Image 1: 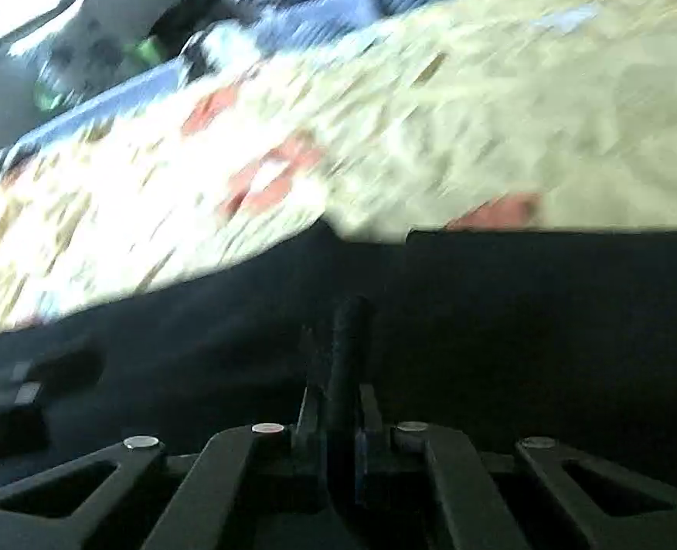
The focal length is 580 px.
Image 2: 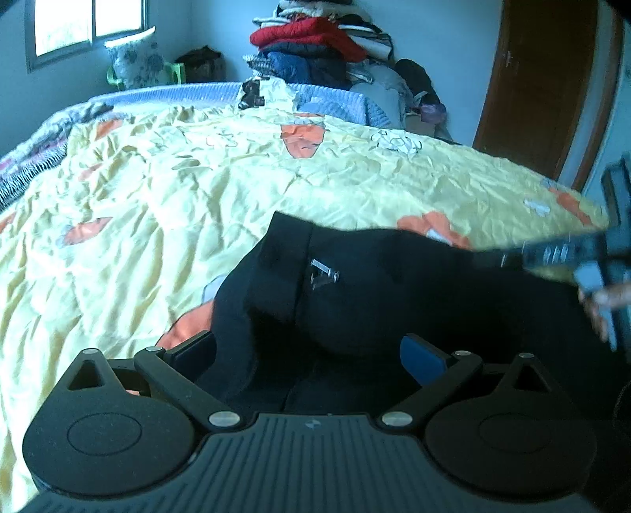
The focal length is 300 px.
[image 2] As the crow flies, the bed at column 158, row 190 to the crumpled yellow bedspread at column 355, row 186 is 25.8 centimetres.
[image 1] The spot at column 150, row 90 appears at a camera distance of 116.8 centimetres.
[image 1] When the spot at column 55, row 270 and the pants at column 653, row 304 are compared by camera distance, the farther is the spot at column 55, row 270.
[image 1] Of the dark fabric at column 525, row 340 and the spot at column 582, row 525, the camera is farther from the dark fabric at column 525, row 340.
